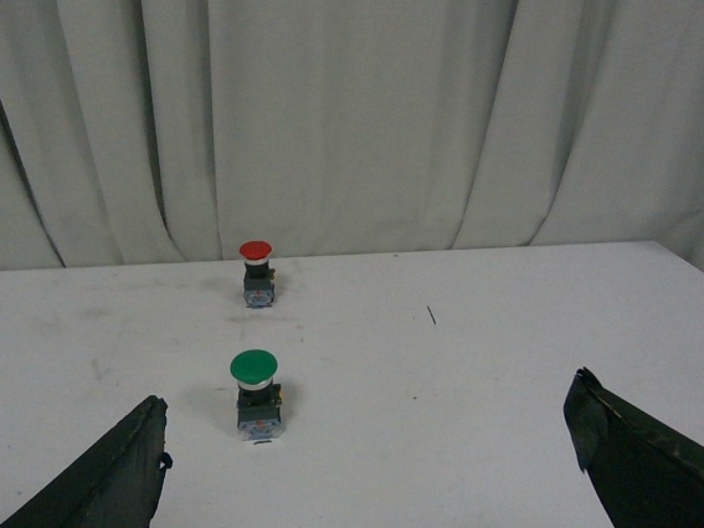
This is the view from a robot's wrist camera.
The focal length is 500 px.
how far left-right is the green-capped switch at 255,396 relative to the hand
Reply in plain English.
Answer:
The TCP must translate sideways to align with the green-capped switch at 255,396, by 5.2 centimeters left.
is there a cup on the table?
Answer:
no, there isn't
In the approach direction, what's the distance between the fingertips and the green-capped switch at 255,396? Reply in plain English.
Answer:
Along the gripper's pointing direction, the green-capped switch at 255,396 lies ahead of the fingertips by 23.1 centimeters.
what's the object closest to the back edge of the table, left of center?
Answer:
a red push button switch
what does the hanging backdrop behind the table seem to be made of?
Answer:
it looks like it's made of fabric.
